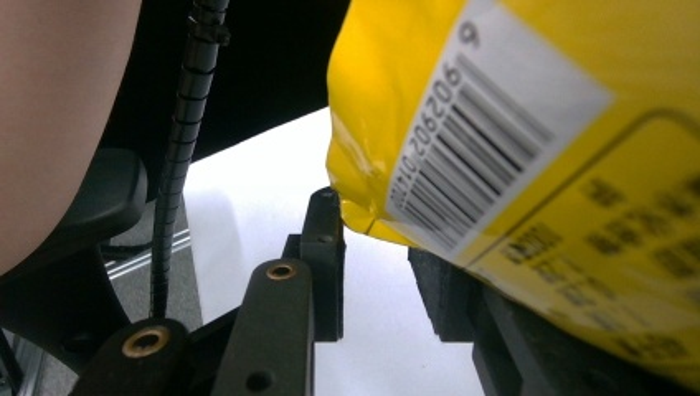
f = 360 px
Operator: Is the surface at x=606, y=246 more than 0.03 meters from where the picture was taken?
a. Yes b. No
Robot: a. Yes
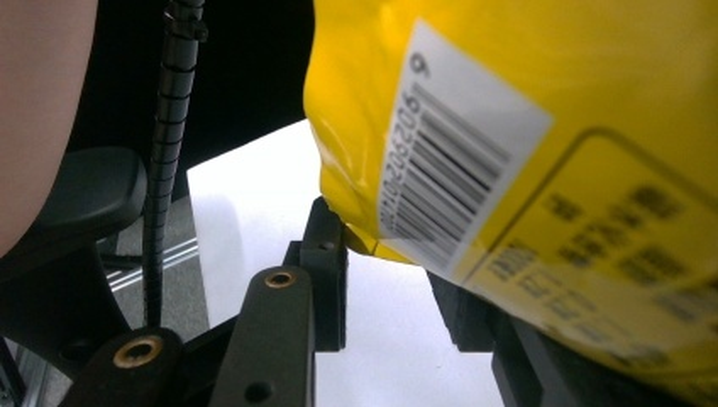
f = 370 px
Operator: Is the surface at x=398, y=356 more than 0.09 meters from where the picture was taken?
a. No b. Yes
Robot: b. Yes
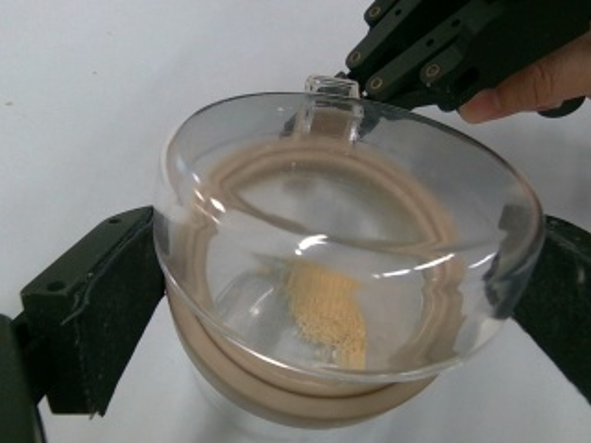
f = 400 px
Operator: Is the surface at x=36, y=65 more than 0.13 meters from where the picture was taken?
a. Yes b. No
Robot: a. Yes
